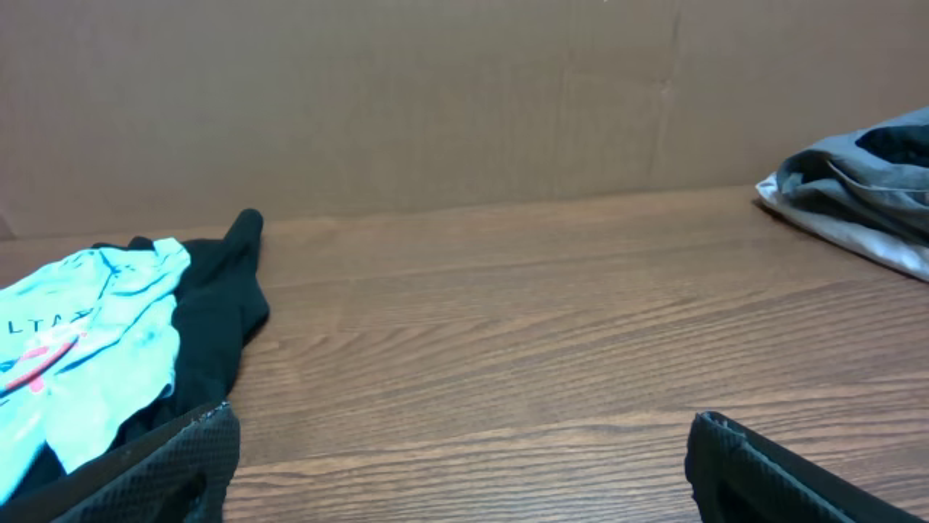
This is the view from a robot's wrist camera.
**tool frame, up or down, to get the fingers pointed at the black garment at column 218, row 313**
down

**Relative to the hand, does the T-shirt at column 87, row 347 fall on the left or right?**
left

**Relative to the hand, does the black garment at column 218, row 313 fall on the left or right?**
left

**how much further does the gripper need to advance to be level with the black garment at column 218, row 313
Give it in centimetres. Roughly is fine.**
24 centimetres

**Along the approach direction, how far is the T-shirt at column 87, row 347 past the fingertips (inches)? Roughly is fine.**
8 inches

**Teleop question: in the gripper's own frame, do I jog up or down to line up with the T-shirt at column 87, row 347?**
down

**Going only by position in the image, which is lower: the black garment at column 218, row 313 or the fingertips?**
the fingertips

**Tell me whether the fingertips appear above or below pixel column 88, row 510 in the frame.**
above

